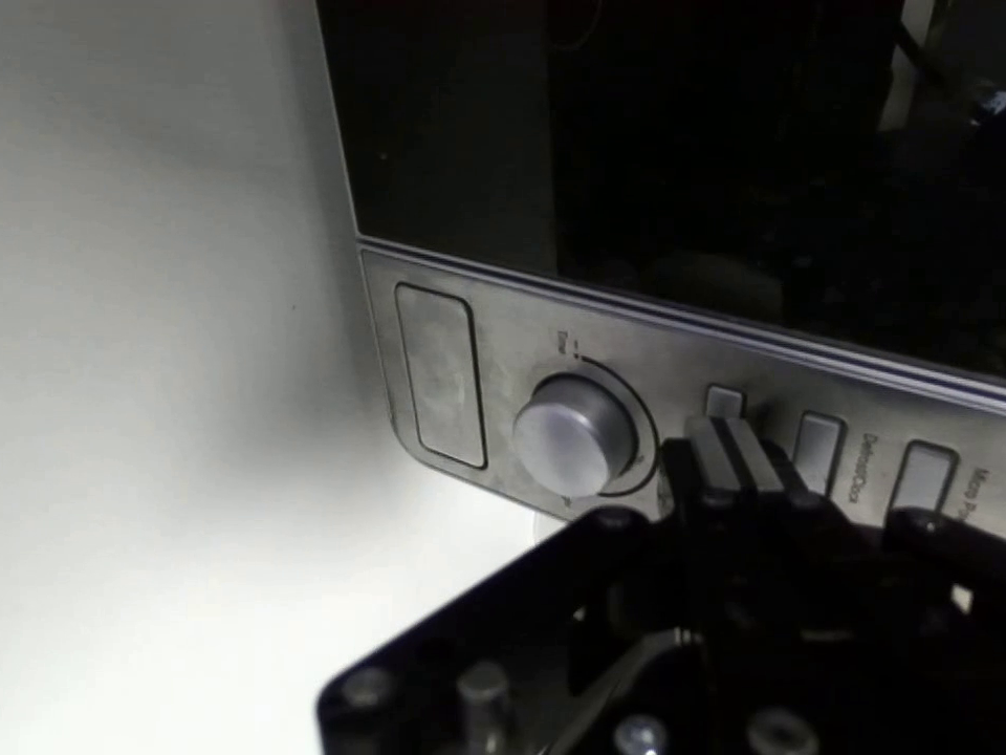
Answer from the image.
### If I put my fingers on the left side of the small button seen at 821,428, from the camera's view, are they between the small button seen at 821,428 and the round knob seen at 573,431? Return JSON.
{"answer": "yes"}

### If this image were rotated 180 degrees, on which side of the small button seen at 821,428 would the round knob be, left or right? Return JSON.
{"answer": "right"}

